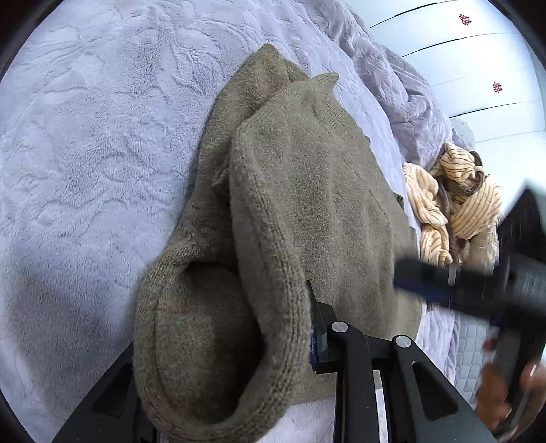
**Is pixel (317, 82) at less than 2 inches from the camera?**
no

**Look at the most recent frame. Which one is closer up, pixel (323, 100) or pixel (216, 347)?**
pixel (216, 347)

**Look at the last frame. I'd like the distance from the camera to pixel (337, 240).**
5.5 inches

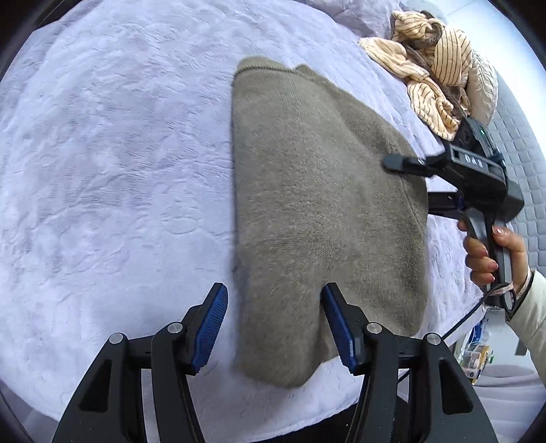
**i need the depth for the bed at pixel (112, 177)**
4.9 inches

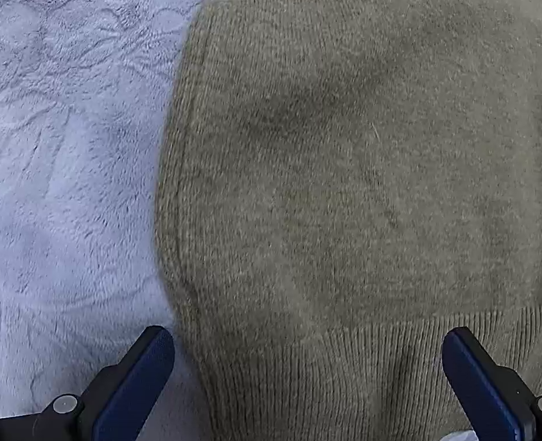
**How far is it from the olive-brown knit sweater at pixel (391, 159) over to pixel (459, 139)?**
1.7 inches

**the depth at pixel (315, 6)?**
5.3 inches

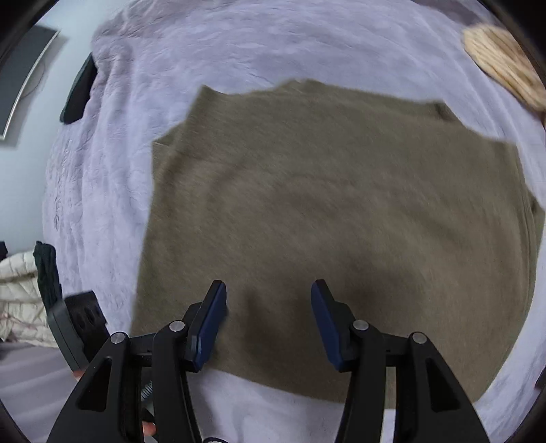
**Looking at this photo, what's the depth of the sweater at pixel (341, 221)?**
5.6 inches

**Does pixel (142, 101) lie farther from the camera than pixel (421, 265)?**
yes

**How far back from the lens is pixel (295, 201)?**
6.0 inches

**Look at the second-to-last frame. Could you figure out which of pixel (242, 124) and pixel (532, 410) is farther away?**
pixel (242, 124)

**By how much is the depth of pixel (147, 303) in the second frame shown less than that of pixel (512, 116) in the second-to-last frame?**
1.6 inches

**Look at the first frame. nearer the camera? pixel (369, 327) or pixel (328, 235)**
pixel (328, 235)

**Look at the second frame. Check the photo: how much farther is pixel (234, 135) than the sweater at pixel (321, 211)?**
1.2 inches

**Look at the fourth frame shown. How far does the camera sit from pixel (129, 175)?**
8.9 inches

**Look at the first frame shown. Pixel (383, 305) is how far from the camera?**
7.1 inches

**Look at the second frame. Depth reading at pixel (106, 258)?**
4.6 inches

